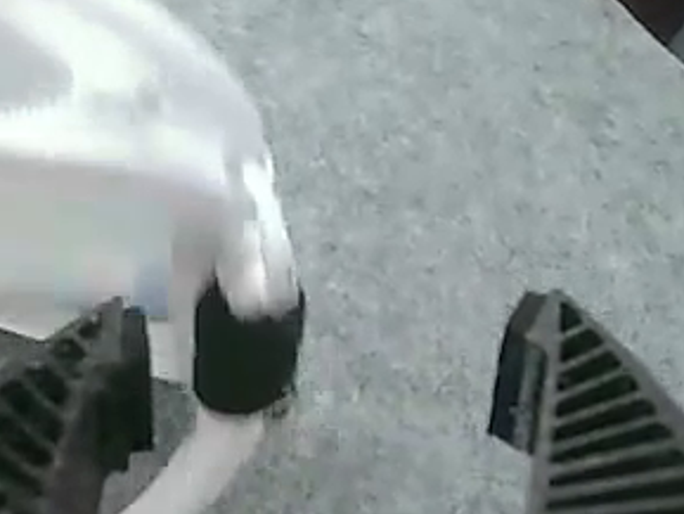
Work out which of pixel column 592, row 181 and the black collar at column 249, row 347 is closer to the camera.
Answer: The black collar at column 249, row 347
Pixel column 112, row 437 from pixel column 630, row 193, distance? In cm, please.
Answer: 34.6 cm
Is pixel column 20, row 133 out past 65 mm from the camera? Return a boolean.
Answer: True
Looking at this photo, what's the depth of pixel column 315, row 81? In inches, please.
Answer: 16.5 in
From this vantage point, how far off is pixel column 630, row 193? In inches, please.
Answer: 17.2 in
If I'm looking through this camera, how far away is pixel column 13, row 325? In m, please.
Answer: 0.322 m
